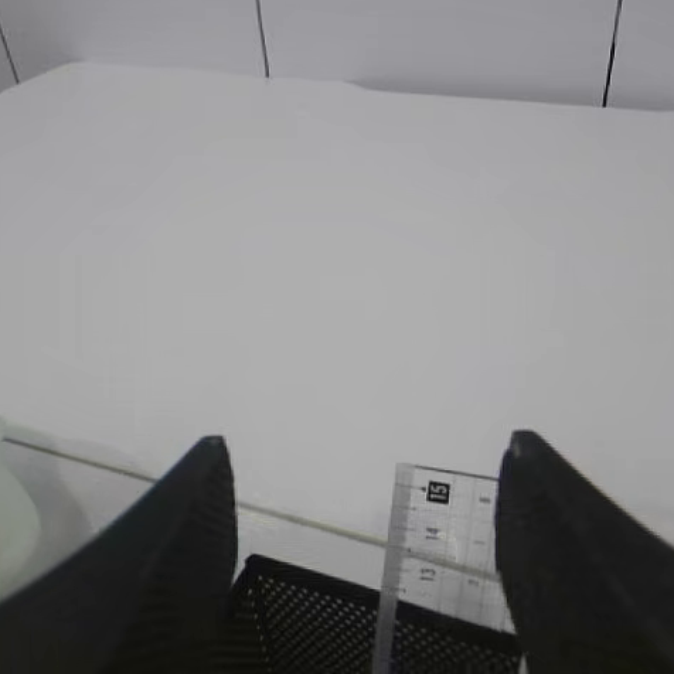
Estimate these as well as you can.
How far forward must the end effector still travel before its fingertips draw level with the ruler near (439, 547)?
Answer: 2.2 centimetres
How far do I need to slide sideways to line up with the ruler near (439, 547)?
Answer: right: 1.8 centimetres
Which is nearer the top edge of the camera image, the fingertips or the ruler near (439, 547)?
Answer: the fingertips
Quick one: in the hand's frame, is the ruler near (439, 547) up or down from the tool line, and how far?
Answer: down: 4.3 centimetres
